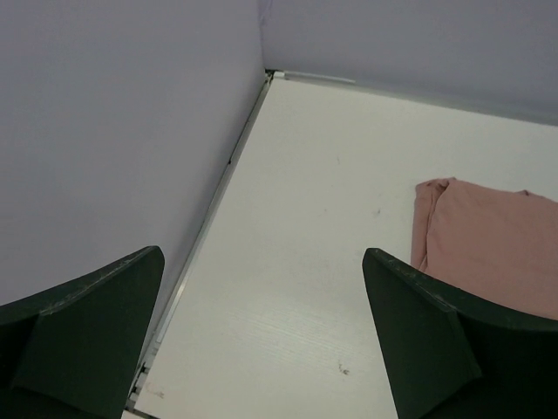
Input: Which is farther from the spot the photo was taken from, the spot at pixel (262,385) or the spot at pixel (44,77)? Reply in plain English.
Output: The more distant is the spot at pixel (262,385).
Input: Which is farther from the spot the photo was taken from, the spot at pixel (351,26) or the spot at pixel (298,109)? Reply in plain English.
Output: The more distant is the spot at pixel (298,109).
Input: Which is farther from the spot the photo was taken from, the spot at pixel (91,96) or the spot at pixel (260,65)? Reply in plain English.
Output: The more distant is the spot at pixel (260,65).
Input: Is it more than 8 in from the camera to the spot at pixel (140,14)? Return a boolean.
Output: True
